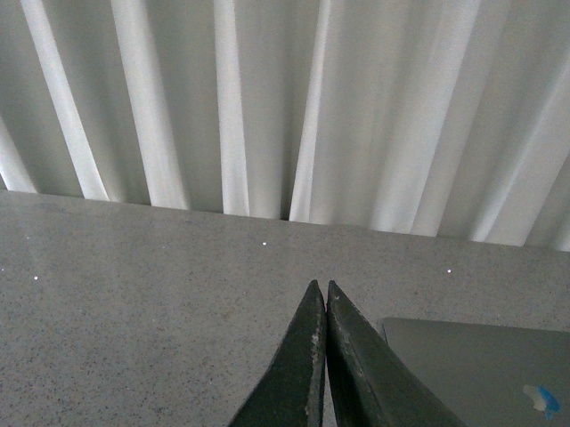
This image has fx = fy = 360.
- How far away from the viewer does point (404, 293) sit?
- 52.3 cm.
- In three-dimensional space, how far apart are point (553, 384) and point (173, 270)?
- 50.1 cm.
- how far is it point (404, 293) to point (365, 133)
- 26.6 cm.
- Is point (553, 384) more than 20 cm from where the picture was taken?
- Yes.
